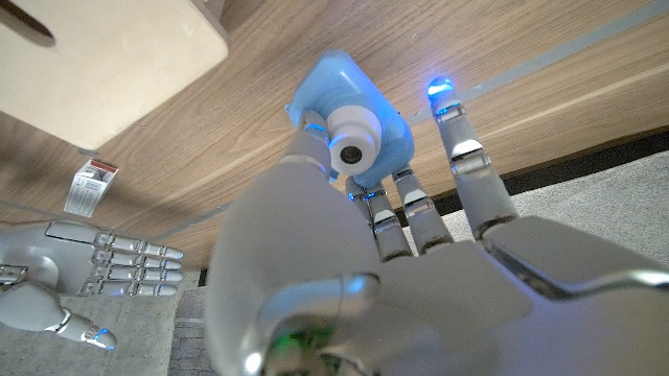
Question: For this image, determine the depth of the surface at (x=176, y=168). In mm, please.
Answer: Estimated at 376 mm.

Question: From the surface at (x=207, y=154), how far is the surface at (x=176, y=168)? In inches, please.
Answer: About 2.8 in, straight-line.

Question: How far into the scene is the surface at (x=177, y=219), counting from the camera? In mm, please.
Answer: Roughly 520 mm.

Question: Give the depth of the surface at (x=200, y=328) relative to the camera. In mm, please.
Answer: I'd estimate 668 mm.

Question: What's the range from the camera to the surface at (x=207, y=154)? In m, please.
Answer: It's roughly 0.353 m from the lens.

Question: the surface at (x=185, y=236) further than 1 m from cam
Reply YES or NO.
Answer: NO

